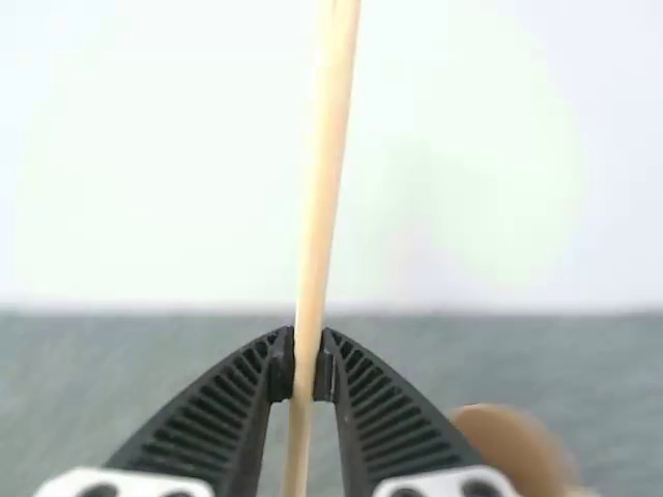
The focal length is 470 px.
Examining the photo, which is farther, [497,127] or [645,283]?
[645,283]

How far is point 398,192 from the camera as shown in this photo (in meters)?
0.483

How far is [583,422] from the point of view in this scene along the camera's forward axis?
44.2 centimetres

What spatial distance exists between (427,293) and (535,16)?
0.300m

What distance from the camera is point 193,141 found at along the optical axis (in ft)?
1.428

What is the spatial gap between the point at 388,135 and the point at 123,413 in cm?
35.3

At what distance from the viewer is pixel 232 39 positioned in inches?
14.58

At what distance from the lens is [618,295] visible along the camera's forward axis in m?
0.556

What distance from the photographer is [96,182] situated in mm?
464

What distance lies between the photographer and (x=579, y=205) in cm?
50.1

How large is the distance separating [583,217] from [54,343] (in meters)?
0.574

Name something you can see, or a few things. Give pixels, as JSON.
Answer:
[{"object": "wooden chopstick", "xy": [326, 155]}]

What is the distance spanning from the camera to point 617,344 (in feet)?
1.658

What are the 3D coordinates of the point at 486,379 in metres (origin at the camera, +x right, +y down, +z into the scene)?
(0.145, 0.131, 0.469)

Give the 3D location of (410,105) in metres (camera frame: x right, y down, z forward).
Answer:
(0.061, -0.127, 0.414)

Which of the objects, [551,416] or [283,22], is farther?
[551,416]

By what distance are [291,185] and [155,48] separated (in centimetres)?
16.9
